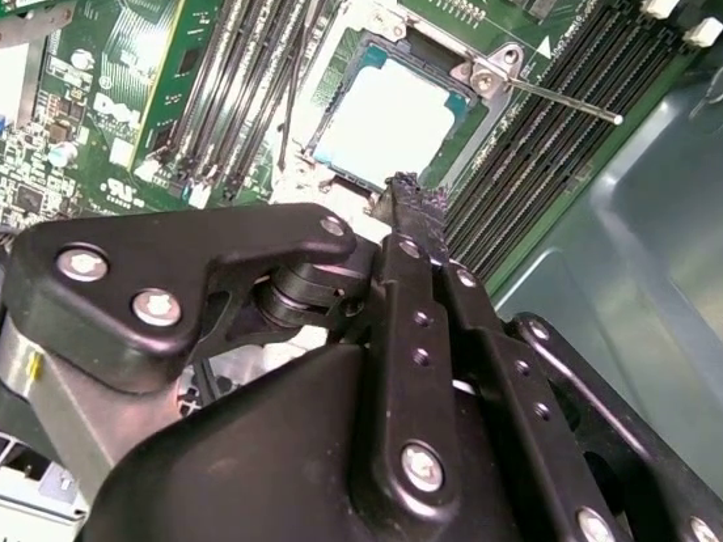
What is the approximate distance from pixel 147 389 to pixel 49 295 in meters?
0.017

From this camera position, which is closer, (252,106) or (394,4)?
(394,4)

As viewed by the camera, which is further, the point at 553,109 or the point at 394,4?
the point at 553,109

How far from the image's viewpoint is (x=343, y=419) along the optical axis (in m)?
0.073

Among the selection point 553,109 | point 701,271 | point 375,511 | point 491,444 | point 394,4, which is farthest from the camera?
point 553,109

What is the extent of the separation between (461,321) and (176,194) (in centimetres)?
15.4

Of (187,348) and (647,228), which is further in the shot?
(647,228)

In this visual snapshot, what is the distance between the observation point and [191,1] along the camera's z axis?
16.5 cm

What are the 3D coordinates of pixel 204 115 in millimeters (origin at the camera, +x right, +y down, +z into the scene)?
(-64, -64, 211)

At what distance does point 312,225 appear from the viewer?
0.361ft

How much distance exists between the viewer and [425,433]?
0.068 metres

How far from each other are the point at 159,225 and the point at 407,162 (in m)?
0.146

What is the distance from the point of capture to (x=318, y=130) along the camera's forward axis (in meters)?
0.214

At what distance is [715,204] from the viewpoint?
16.4 centimetres

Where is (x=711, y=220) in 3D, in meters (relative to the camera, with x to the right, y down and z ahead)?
(0.112, -0.016, 0.163)

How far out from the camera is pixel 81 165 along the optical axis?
232mm

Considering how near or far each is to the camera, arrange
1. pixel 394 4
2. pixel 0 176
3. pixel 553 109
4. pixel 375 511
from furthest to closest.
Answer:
1. pixel 0 176
2. pixel 553 109
3. pixel 394 4
4. pixel 375 511

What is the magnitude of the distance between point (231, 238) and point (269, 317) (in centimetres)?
2.3

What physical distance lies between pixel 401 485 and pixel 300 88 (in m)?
0.178

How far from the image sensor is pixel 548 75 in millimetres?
200

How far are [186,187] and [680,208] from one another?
0.190m

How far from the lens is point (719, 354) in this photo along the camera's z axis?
0.143 metres

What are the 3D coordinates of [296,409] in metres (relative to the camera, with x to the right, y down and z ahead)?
(-0.009, 0.019, 0.071)
